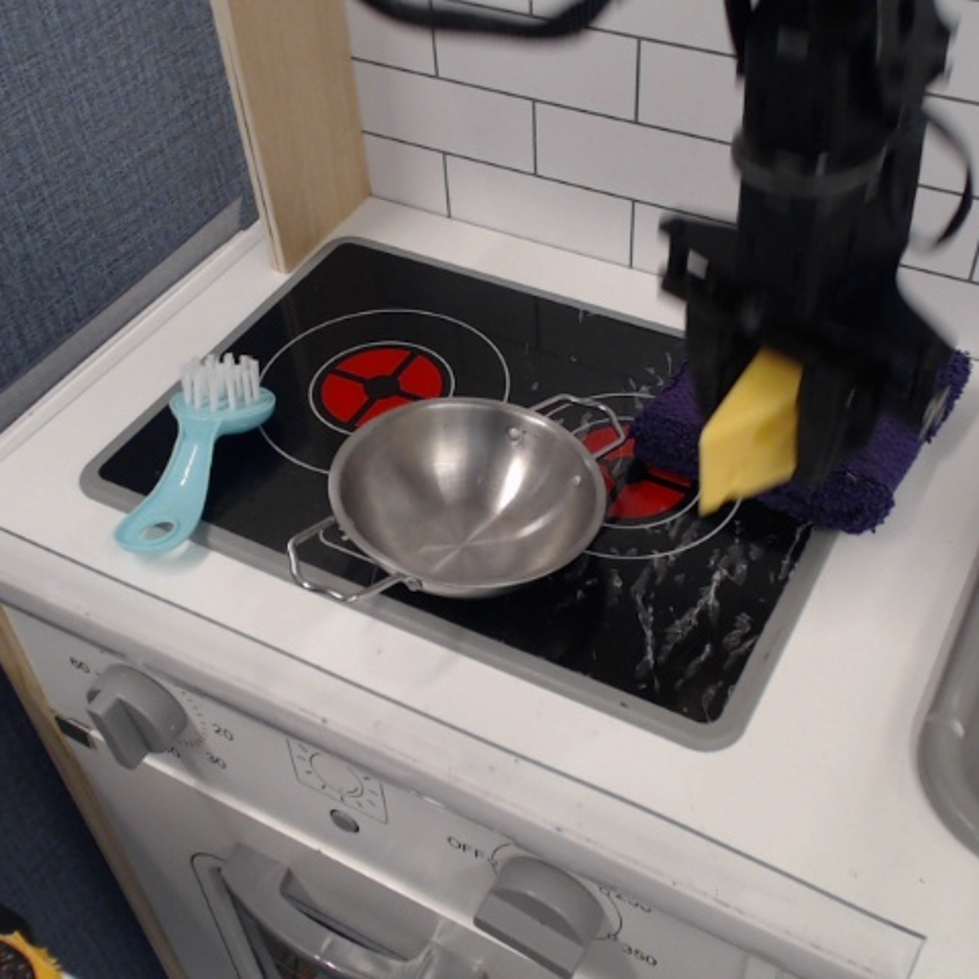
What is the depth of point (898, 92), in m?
0.313
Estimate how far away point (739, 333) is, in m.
0.390
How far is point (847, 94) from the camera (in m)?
0.309
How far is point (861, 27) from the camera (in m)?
0.302
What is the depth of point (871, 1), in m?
0.285
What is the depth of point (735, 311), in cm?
38.5
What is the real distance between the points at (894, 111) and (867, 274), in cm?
5.8
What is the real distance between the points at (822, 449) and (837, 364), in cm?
2.9
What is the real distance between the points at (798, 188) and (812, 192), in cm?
0.4
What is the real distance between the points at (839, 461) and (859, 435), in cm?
1.1
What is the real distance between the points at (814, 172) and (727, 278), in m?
0.068
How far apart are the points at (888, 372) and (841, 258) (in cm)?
3.6
